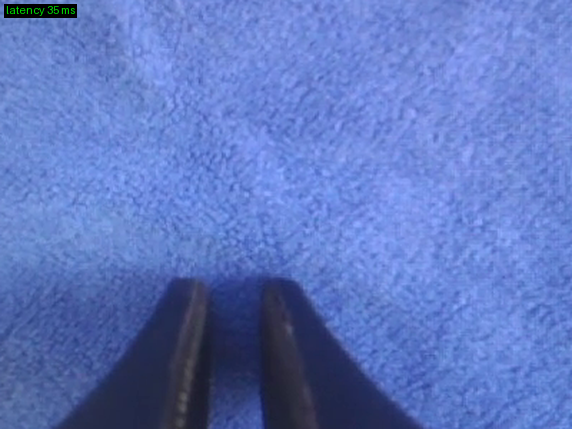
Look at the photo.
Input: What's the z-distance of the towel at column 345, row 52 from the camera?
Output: 4.4 inches.
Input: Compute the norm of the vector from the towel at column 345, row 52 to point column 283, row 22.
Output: 0.4 inches.
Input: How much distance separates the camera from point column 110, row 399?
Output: 3.2 inches.
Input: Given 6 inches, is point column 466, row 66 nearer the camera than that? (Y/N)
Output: Y.
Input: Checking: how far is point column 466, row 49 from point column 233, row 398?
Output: 2.8 inches.
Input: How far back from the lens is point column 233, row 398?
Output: 5.0 inches.
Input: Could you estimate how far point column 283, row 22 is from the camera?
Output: 4.4 inches.
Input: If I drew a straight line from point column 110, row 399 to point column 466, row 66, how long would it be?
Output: 2.8 inches.
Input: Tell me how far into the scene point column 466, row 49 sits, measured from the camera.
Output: 4.3 inches.
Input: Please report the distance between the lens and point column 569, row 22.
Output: 4.2 inches.
